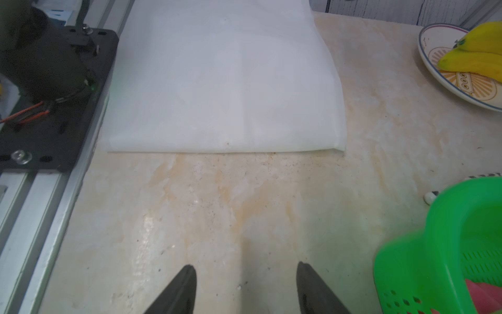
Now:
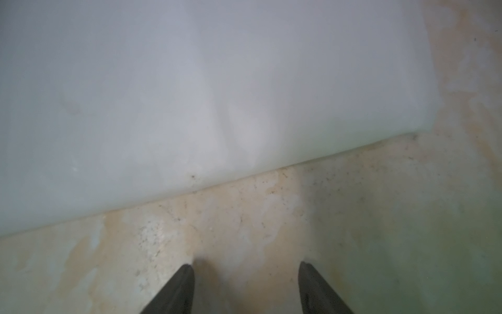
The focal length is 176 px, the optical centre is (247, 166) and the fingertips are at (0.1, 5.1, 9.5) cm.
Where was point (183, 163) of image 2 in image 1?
[224, 136]
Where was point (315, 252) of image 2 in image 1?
[280, 196]
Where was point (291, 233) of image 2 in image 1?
[270, 185]
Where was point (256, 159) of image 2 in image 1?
[259, 142]
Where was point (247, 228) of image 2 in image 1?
[247, 178]
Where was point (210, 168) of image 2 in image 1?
[237, 141]
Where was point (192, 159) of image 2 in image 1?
[229, 135]
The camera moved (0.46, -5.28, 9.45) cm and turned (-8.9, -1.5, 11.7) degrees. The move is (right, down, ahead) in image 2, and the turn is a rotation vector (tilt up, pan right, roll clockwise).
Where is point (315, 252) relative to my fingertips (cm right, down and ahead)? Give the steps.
Same point in image 1: (280, 196)
Lens distortion: small
Without the rotation = (280, 196) rotated by (8.9, 1.5, -11.7) degrees = (287, 161)
Parallax in y = 161 − 252 = -91 px
Pixels from centre = 161 − 166 = -5 px
Depth = (focal length × move down − pixels from centre × move ahead) ÷ parallax = (176 × (-5.28) − (-5) × 9.45) ÷ (-91) = (-929.28 − (-47.25)) ÷ (-91) = -882.03 ÷ (-91) = 9.7 cm
Right of the camera ≈ 3.7 cm
Down from the camera ≈ 4.4 cm
From the fingertips = (right, down, depth) − fingertips = (3.7, 4.4, 9.7) − (0.1, 5.1, 9.5) = (3.6, -0.7, 0.2) cm
Between the fingers? maybe
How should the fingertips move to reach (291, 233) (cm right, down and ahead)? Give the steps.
Same point in image 1: (270, 185)
Lens distortion: small
Without the rotation = (270, 185) rotated by (8.9, 1.5, -11.7) degrees = (275, 152)
Parallax in y = 152 − 233 = -81 px
Pixels from centre = 152 − 166 = -14 px
Depth = (focal length × move down − pixels from centre × move ahead) ÷ parallax = (176 × (-5.28) − (-14) × 9.45) ÷ (-81) = (-929.28 − (-132.3)) ÷ (-81) = -796.98 ÷ (-81) = 9.8 cm
Right of the camera ≈ 2.5 cm
Down from the camera ≈ 3.5 cm
From the fingertips = (right, down, depth) − fingertips = (2.5, 3.5, 9.8) − (0.1, 5.1, 9.5) = (2.4, -1.6, 0.3) cm
Between the fingers? maybe
